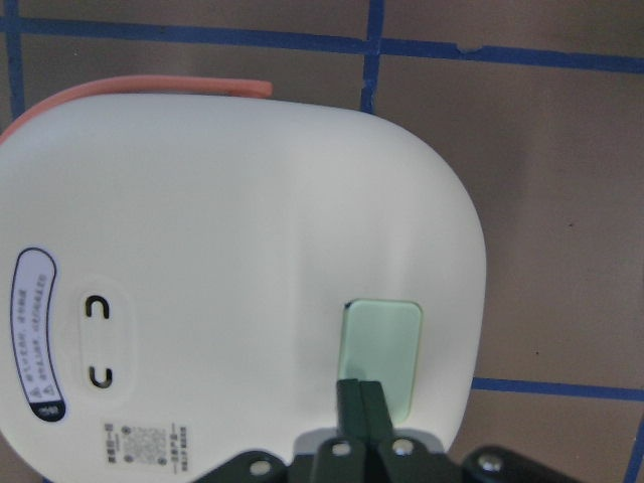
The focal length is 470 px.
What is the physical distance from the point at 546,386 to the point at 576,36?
0.829 ft

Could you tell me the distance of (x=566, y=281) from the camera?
0.338 meters

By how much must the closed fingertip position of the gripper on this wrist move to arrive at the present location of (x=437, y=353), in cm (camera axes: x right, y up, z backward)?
(2.7, 2.0, 0.0)

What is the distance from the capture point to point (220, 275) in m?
0.152

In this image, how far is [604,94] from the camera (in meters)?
0.307

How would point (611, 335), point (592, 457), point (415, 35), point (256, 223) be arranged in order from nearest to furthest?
point (256, 223) < point (415, 35) < point (611, 335) < point (592, 457)

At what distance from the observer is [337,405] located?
14.4 cm

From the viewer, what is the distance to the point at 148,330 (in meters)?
0.155

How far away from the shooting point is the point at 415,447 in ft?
0.373

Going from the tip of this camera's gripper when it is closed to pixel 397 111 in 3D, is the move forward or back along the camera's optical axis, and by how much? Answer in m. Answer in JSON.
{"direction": "forward", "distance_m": 0.154}

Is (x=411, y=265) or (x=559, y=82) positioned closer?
(x=411, y=265)

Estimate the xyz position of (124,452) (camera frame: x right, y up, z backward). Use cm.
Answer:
(-7.3, -7.6, -16.5)

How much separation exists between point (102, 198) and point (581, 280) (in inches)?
12.66

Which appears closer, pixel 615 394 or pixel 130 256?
pixel 130 256

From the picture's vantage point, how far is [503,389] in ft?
1.181

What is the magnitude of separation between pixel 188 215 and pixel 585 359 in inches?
13.00

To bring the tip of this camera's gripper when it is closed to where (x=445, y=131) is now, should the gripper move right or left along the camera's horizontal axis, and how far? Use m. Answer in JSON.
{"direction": "right", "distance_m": 0.069}

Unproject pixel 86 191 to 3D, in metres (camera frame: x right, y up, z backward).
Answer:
(-0.077, 0.015, -0.148)

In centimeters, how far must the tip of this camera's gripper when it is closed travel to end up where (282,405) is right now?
2.7

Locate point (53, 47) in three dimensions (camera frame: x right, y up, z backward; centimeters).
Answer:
(-18.5, 12.8, -31.1)

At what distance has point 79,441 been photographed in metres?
0.165

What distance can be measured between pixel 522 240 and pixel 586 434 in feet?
0.560

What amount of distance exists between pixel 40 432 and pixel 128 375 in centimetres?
4.2

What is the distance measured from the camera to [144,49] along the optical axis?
1.018 feet

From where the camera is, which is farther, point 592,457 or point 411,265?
point 592,457

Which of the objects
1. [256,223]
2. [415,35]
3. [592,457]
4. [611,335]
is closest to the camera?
[256,223]

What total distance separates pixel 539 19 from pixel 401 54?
90 mm
